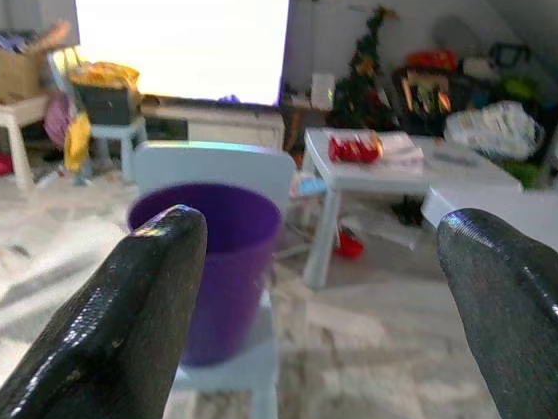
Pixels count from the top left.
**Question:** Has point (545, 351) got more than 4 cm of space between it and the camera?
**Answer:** Yep

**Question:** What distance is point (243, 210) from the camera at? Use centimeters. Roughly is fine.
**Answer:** 85 cm

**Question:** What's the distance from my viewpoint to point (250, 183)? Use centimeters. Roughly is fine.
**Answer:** 92 cm

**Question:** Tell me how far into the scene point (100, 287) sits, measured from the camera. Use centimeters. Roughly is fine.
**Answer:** 6 cm

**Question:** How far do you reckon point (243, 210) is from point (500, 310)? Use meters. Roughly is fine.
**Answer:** 0.79 m

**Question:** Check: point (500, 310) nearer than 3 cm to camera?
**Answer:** Nope

